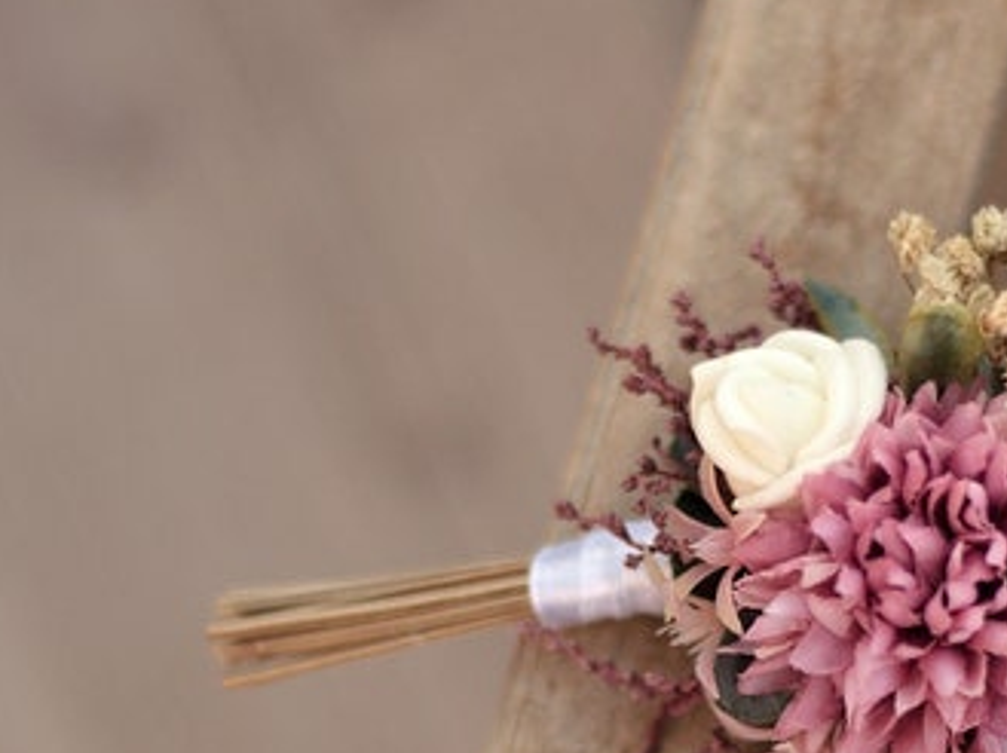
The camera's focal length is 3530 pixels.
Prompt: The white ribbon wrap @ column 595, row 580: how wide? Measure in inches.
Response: 0.4 in

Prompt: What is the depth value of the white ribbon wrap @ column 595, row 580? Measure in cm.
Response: 39.7 cm

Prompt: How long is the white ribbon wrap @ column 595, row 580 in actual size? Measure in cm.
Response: 1.5 cm

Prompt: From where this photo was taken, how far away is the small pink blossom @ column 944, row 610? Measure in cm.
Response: 35.9 cm

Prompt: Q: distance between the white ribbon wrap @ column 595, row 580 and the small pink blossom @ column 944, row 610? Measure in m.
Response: 0.053 m

